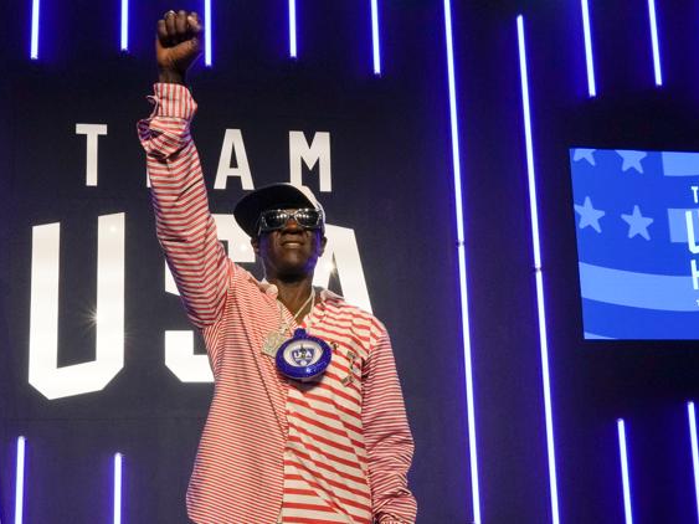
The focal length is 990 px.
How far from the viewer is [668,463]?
4066 mm

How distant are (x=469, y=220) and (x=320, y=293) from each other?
2.12 m

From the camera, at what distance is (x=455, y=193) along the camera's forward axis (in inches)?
164

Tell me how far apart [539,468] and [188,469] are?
1.38m

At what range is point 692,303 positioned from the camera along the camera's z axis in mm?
4255

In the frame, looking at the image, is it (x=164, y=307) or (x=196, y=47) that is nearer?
(x=196, y=47)

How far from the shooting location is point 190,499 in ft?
5.93

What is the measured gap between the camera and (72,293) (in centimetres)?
381

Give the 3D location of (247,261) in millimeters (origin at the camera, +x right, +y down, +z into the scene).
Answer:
(-403, -2, 3950)

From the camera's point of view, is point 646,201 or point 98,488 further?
point 646,201

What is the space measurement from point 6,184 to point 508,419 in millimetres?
2173

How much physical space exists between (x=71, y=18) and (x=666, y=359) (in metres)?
2.84

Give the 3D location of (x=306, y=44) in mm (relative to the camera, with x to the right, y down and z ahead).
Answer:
(-184, -923, 4218)

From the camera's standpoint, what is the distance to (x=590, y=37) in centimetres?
446

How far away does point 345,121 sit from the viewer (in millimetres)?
4153

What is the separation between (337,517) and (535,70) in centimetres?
301

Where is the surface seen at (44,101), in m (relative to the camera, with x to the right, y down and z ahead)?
(-1.21, -0.64, 3.96)

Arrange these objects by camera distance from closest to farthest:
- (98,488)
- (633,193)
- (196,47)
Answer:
(196,47) < (98,488) < (633,193)

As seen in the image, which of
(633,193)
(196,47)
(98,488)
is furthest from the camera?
(633,193)

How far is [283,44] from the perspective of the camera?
4.20m

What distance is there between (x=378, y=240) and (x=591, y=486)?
1.31 meters

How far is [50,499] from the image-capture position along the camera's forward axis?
12.0 ft
